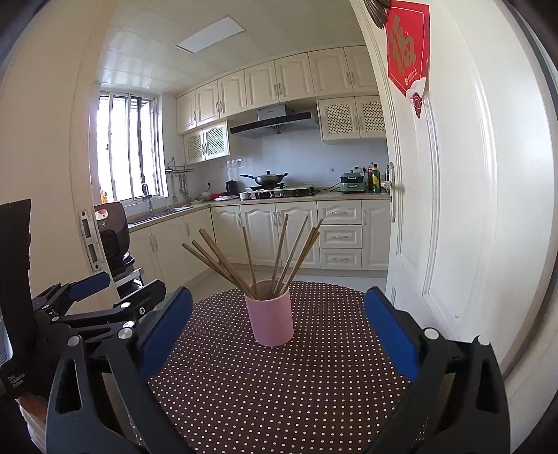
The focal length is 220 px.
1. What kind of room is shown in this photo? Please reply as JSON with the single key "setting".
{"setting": "kitchen"}
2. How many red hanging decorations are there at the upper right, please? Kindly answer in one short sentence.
There is one red hanging decoration.
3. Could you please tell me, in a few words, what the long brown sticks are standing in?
A pink container
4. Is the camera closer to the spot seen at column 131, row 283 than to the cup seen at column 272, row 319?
no
